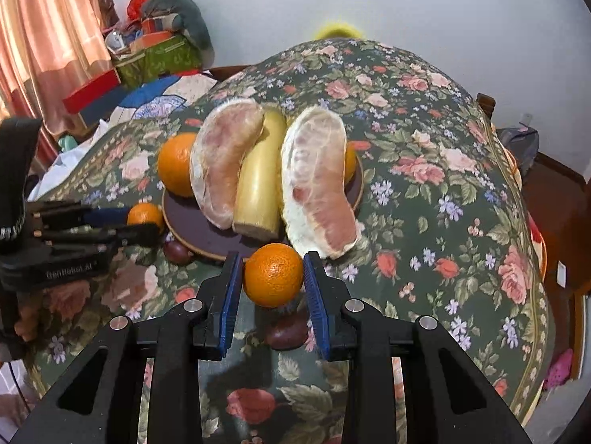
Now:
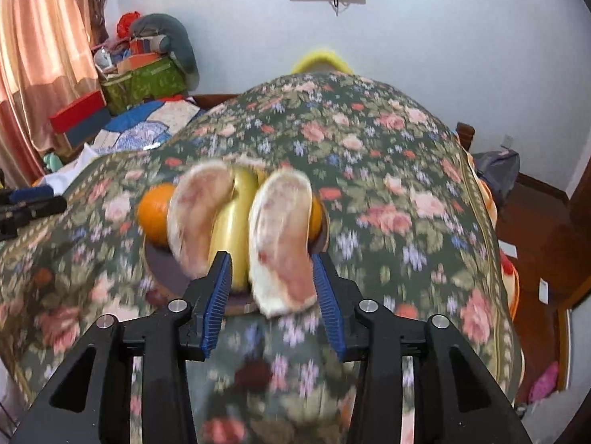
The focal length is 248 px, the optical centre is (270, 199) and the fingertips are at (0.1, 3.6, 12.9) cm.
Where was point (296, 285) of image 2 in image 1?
[333, 229]
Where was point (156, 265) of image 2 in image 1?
[176, 218]
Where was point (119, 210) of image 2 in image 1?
[136, 169]
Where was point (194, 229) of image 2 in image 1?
[219, 170]
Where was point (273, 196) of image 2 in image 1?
[306, 130]
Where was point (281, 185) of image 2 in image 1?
[314, 120]
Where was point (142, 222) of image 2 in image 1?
[162, 173]
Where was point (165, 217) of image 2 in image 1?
[187, 161]
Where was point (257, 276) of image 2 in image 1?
[292, 217]
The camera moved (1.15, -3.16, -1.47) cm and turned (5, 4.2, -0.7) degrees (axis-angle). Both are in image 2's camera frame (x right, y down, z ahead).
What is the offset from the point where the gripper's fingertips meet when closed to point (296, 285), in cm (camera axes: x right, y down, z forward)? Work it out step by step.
Same point in image 1: (333, 229)
Lens distortion: too large to triangulate
Estimated depth ~ 17.7 cm
Right of the camera ~ 1.9 cm
Down from the camera ~ 6.4 cm
From the fingertips = (right, down, depth) - fingertips = (1.9, 6.4, 17.7) - (0.1, 3.6, 12.9) = (1.8, 2.8, 4.8) cm
Would closing now pinch that exact spot? no
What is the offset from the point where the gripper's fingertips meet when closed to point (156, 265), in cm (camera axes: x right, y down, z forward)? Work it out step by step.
Same point in image 1: (176, 218)
Lens distortion: too large to triangulate
Estimated depth ~ 21.9 cm
Right of the camera ~ -11.2 cm
Down from the camera ~ 6.5 cm
From the fingertips = (right, down, depth) - fingertips = (-11.2, 6.5, 21.9) - (0.1, 3.6, 12.9) = (-11.3, 2.9, 9.0) cm
Would closing now pinch that exact spot? no
